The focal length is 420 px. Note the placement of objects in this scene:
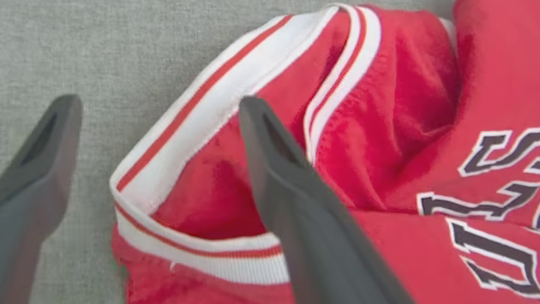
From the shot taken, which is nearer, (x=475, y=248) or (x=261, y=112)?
(x=261, y=112)

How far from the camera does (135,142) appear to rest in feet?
0.575

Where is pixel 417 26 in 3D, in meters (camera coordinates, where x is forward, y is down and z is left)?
(0.209, -0.059, -0.068)

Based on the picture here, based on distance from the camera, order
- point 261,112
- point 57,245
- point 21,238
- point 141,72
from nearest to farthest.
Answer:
1. point 21,238
2. point 261,112
3. point 57,245
4. point 141,72

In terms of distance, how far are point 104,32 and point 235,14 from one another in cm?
6.7

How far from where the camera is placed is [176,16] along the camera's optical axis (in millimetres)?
195

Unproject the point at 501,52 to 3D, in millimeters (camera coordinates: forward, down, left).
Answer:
(215, -47, -105)

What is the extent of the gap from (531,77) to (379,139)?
0.079m

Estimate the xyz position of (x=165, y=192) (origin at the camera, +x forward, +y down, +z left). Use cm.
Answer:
(15.1, 1.5, 3.7)

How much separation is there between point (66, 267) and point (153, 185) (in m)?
0.049

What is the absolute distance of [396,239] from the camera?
180 mm

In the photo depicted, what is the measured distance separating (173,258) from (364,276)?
3.72 inches

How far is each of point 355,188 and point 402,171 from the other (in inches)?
0.89

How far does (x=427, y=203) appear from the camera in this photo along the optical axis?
20.4 centimetres

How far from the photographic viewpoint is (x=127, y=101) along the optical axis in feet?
0.581

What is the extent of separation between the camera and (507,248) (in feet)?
0.708

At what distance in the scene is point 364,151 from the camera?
0.200 meters

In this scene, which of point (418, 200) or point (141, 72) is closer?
point (141, 72)

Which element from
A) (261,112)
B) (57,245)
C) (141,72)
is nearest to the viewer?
(261,112)

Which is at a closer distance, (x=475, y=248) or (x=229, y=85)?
(x=229, y=85)

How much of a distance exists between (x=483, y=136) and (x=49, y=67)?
19.0 centimetres

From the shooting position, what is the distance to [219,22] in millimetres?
203

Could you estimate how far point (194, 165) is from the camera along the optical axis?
0.144 m
